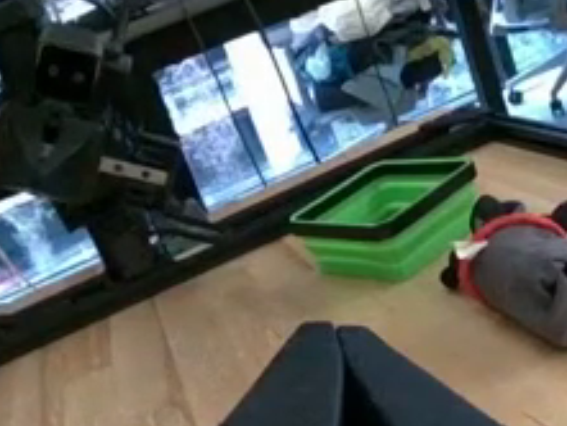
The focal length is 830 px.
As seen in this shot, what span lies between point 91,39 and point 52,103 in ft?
0.175

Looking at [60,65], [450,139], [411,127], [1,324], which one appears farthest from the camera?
[411,127]

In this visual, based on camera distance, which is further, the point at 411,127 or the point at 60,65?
the point at 411,127

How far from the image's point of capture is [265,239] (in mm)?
777

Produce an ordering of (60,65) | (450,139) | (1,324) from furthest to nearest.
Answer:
(450,139), (1,324), (60,65)

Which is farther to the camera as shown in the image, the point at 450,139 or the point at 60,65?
the point at 450,139

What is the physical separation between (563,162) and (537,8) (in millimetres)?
2878

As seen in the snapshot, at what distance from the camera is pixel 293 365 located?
0.090 m

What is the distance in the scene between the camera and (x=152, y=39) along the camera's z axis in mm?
1023

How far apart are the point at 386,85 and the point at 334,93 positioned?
0.201 metres

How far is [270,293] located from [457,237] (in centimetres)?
15.4

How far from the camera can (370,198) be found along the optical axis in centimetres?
69.9

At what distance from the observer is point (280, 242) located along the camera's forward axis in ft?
2.485

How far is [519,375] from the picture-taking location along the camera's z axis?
437 mm

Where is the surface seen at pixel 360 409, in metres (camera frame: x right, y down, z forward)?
(0.008, 0.020, 0.084)

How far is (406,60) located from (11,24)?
102.10 inches

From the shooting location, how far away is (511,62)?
3.603m

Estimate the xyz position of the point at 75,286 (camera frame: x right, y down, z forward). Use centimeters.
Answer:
(-20.2, 7.1, 79.6)

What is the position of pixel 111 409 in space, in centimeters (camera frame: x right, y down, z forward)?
(-12.1, 13.7, 57.5)

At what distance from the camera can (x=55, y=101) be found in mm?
592

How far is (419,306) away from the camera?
1.791ft

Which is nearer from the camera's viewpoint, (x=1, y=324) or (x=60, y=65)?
(x=60, y=65)

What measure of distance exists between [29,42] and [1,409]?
0.948 ft
